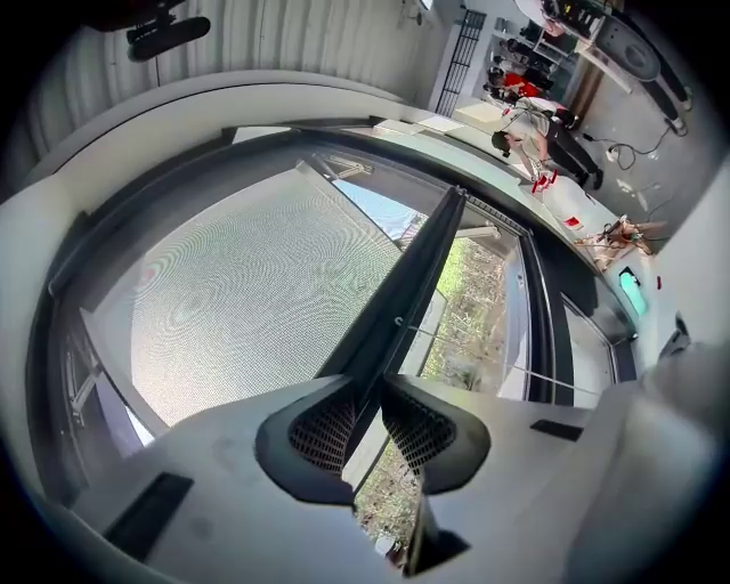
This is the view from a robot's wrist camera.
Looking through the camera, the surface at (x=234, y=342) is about 30.8 cm away.
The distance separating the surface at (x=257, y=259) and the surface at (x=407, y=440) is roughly 46.5 cm.
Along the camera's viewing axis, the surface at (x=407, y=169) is 39.3 cm out.
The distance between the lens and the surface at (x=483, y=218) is 38.1 cm.
